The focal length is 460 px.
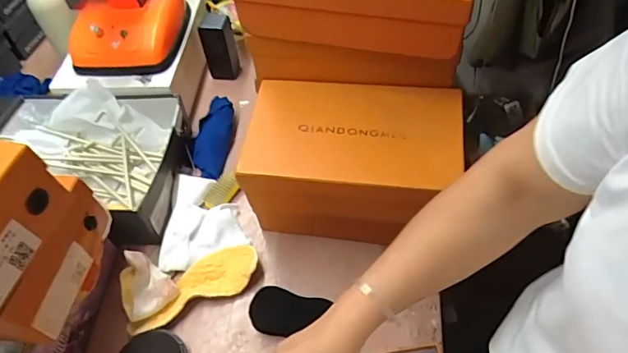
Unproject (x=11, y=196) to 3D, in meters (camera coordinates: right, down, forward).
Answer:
(-0.285, 0.019, 0.432)

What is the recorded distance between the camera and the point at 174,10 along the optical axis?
89.7 cm

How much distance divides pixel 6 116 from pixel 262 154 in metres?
0.55

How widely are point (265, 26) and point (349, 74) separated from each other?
0.13 meters

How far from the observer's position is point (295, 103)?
25.65 inches

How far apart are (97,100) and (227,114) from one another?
228 mm

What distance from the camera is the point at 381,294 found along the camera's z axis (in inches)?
16.76

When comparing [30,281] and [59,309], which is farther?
[59,309]

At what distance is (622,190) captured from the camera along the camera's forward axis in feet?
0.86

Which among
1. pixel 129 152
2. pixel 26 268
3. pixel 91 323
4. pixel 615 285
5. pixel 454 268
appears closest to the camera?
pixel 615 285

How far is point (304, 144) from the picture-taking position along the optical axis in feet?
2.02

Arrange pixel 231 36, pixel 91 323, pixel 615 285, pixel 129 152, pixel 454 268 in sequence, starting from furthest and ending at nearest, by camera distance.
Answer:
1. pixel 231 36
2. pixel 129 152
3. pixel 91 323
4. pixel 454 268
5. pixel 615 285

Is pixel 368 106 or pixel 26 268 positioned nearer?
pixel 26 268

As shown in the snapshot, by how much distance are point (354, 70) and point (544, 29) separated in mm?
653

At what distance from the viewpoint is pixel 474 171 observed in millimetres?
419

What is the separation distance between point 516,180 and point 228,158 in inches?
21.66

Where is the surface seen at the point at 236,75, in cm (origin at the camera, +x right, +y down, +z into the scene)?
(-16.9, -22.0, 100.1)

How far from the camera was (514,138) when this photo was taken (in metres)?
0.41

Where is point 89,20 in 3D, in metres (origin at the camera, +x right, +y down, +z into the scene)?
(-0.393, -0.273, 0.801)

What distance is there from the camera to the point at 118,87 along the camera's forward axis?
0.81m

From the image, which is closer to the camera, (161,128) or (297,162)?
(297,162)

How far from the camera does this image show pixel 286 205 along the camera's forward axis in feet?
2.11

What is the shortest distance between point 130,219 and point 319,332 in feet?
1.27
